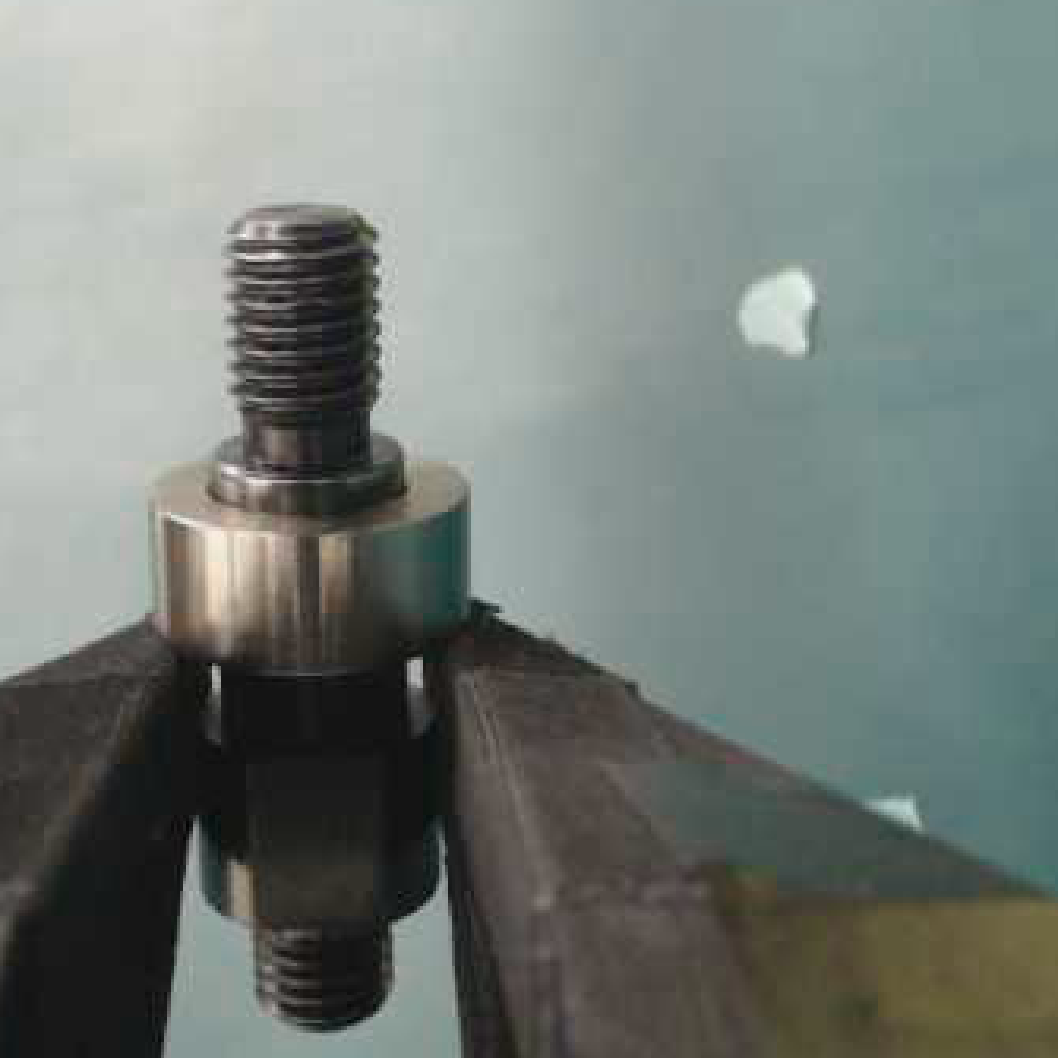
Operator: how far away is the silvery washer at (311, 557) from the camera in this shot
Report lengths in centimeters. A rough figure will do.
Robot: It's 14cm away.
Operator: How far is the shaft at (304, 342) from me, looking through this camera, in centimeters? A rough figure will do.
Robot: Looks like 15cm.
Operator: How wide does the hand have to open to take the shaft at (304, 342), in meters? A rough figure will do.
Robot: Just about 0.01m.
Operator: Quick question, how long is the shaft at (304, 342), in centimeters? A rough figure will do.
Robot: close to 2cm
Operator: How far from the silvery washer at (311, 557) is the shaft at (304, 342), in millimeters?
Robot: I get 15mm.
